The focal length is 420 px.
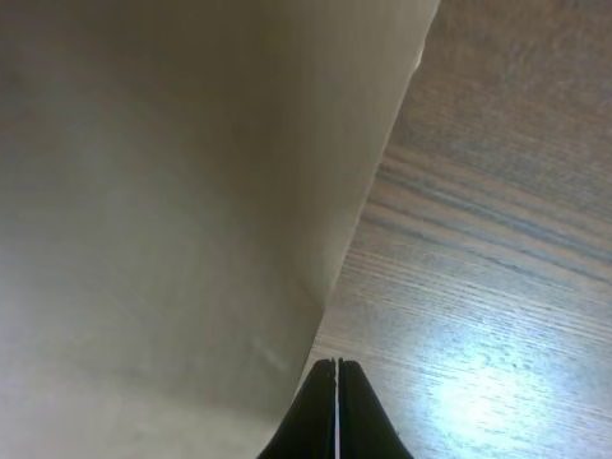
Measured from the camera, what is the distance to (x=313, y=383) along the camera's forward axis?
0.079m

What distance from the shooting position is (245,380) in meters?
0.205

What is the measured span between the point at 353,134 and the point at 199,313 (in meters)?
0.109

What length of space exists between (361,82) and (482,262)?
0.332 ft

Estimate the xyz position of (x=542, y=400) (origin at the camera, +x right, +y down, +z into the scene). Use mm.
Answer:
(128, 93, 213)

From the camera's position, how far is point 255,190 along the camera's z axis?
18.4cm

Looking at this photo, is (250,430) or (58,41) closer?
(58,41)

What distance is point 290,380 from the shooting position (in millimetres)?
207

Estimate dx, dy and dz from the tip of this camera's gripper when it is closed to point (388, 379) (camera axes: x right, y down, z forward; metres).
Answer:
(0.036, 0.044, 0.119)

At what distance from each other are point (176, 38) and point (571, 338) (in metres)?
0.233

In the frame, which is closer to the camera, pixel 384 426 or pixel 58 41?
pixel 384 426

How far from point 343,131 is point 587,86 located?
0.352ft

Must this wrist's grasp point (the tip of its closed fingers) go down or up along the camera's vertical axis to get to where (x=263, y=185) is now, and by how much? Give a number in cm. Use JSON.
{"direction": "up", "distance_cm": 5.4}

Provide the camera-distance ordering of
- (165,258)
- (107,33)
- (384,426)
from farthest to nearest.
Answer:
(165,258) > (107,33) > (384,426)

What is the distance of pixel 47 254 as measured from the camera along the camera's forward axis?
19.5 centimetres

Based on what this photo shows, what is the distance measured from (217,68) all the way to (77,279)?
4.57 inches

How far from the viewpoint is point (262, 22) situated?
0.165 meters

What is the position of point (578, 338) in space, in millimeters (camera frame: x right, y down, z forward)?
(140, 56, 202)

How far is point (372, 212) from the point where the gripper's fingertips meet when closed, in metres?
0.106

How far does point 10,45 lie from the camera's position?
6.76 inches

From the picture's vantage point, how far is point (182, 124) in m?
0.178

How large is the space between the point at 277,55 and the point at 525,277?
0.154 meters

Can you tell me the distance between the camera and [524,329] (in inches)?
7.95

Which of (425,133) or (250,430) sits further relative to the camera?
(250,430)

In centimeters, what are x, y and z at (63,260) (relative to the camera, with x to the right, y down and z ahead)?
(-11.0, 1.4, 19.6)

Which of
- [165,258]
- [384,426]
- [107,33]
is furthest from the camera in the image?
[165,258]

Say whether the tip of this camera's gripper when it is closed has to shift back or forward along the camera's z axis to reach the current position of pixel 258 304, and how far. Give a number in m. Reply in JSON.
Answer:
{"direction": "forward", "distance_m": 0.103}
